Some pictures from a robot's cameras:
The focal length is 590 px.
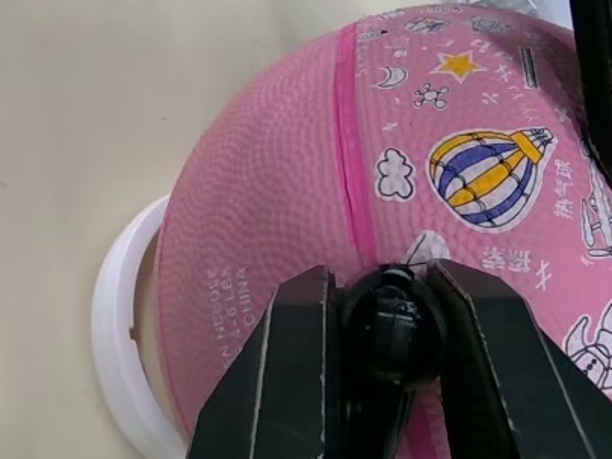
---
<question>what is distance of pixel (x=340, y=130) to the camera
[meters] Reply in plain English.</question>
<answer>Depth: 0.109m.</answer>
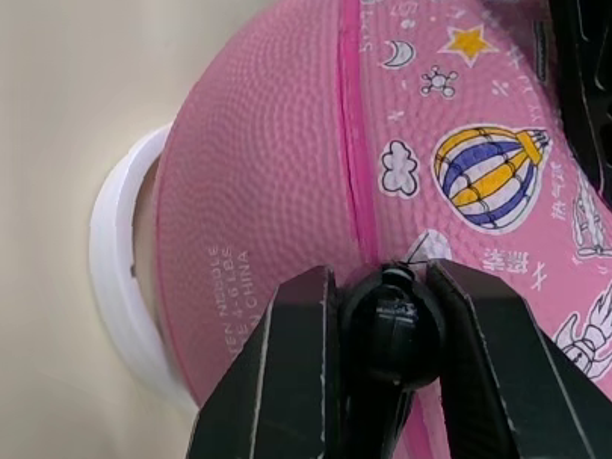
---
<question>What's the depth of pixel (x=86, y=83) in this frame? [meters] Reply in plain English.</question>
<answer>Maybe 0.249m.</answer>
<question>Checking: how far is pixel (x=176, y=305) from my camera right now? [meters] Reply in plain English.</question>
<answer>The depth is 0.143m.</answer>
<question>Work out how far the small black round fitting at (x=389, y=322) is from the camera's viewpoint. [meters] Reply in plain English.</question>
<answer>Depth: 0.084m.</answer>
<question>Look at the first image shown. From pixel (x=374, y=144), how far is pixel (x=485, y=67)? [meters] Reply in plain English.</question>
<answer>Roughly 0.030m in a straight line.</answer>
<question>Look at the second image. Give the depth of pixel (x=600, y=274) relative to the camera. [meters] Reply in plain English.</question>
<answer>Close to 0.114m.</answer>
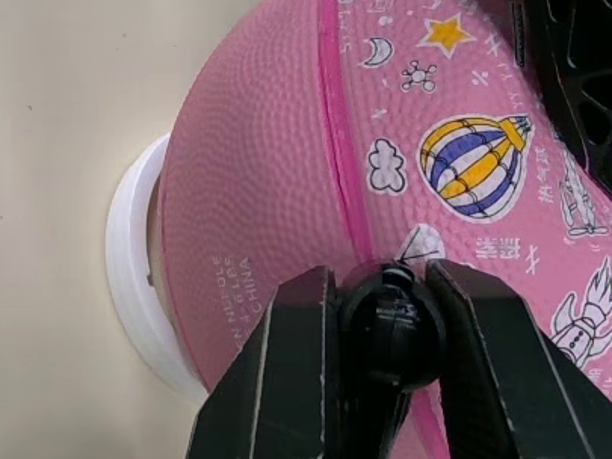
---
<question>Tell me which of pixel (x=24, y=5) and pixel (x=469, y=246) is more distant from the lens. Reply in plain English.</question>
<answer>Pixel (x=24, y=5), I'd say.</answer>
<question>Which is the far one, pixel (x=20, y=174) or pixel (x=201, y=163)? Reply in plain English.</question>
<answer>It's pixel (x=20, y=174).</answer>
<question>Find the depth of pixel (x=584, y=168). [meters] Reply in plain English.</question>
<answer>Depth: 0.113m.</answer>
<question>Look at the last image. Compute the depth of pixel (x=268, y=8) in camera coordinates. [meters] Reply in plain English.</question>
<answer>I'd estimate 0.137m.</answer>
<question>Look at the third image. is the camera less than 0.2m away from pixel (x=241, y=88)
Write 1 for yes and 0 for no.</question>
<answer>1</answer>
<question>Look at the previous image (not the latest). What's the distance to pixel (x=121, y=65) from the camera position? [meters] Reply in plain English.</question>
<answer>0.267m, roughly.</answer>
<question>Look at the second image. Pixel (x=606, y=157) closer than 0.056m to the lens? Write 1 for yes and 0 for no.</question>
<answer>0</answer>
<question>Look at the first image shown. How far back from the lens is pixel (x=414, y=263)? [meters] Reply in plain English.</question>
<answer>Depth: 0.100m.</answer>
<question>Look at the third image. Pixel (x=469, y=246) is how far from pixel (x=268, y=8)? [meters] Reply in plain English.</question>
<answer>The distance is about 0.073m.</answer>
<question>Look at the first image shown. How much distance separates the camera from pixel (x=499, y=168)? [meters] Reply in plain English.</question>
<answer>Close to 0.107m.</answer>
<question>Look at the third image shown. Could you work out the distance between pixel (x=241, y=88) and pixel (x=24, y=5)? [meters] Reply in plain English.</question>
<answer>0.169m or so.</answer>
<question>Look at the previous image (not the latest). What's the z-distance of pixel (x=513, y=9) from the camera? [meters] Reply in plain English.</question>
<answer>About 0.123m from the camera.</answer>
